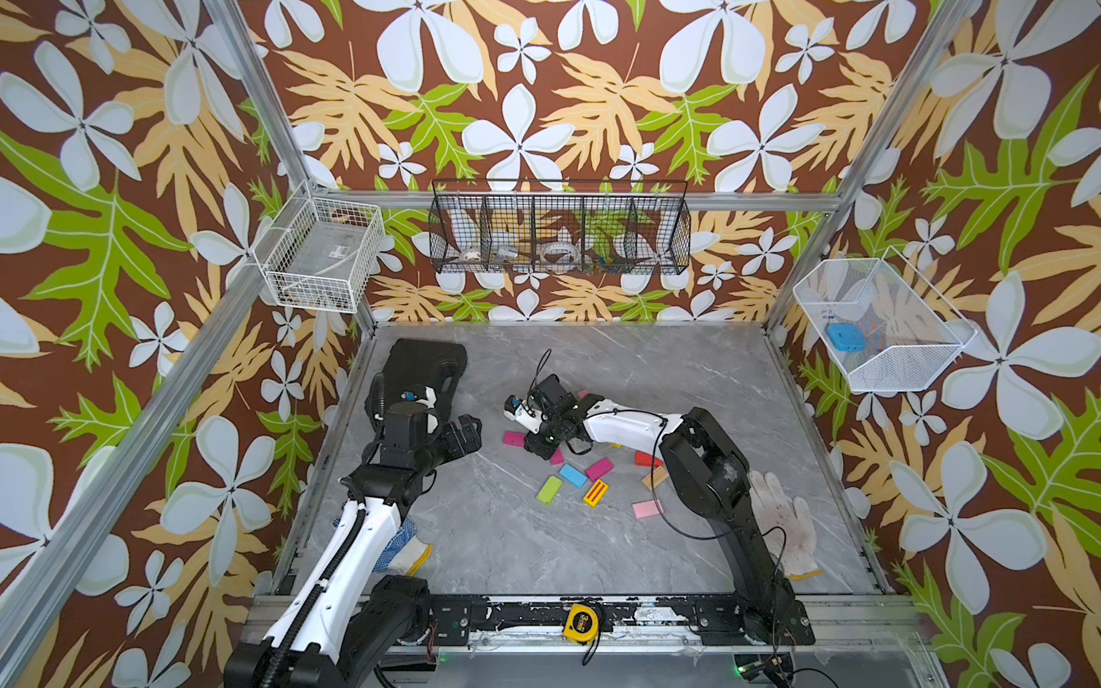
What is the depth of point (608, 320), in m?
1.27
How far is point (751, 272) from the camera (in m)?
1.13
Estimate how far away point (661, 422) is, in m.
0.61
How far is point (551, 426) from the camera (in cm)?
84.4
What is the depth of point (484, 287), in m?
1.17
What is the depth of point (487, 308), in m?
1.23
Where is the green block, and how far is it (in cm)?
(546, 495), 90.2 cm
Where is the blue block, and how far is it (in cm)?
(576, 477), 92.2 cm
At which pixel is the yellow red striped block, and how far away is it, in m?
(597, 492), 0.900 m
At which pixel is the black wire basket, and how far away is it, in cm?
(506, 227), 101.6 cm
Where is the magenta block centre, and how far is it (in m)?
(600, 468), 0.949 m
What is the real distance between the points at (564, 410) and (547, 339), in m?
0.44
